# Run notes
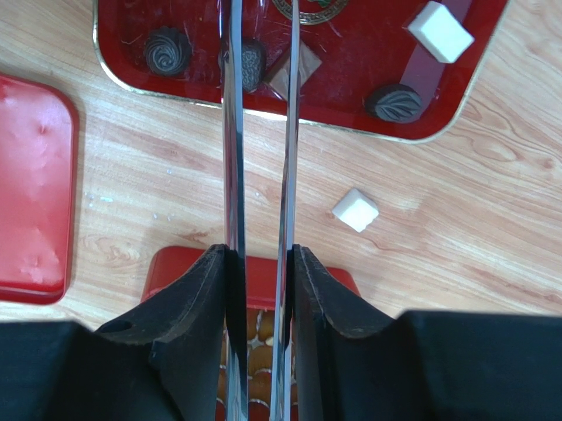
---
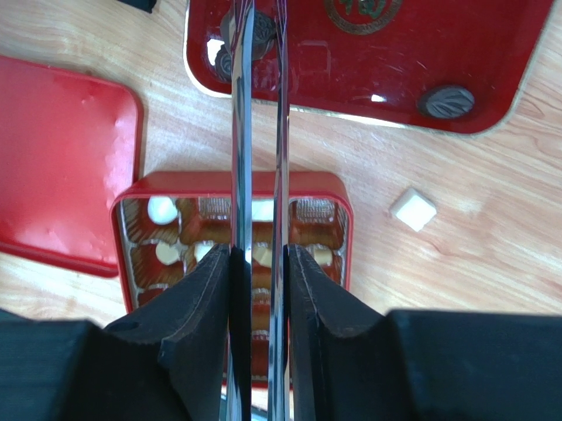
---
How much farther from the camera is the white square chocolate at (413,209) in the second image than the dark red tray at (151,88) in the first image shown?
2.7 inches
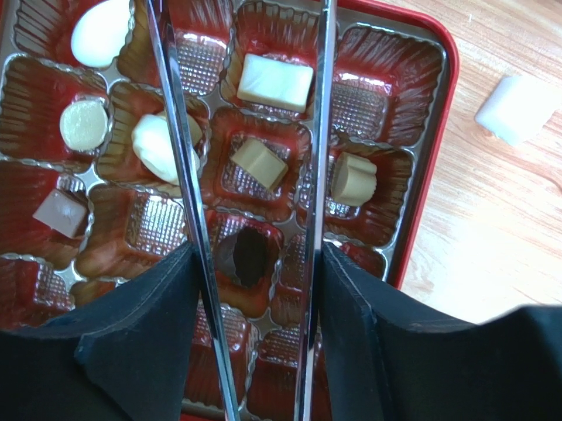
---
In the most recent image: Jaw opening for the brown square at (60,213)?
0.8 inches
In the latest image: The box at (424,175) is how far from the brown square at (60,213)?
6.2 inches
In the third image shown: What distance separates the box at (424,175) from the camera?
5.9 inches
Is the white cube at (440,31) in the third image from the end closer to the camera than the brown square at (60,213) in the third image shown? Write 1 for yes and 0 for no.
0
